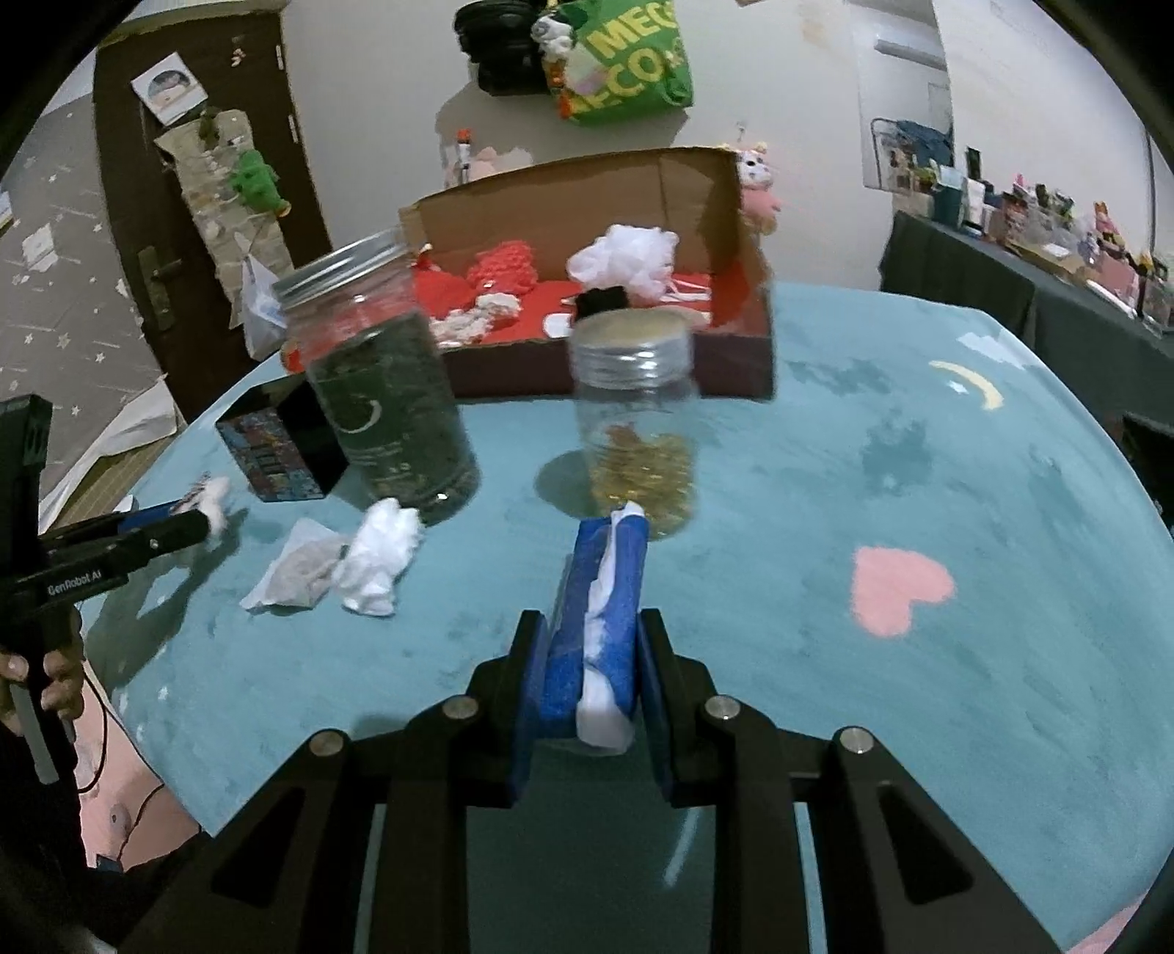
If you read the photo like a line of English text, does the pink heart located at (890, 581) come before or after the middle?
after

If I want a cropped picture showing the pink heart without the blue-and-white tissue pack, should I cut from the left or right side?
left

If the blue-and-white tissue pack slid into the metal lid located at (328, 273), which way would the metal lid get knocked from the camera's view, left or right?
left

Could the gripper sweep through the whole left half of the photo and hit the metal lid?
yes

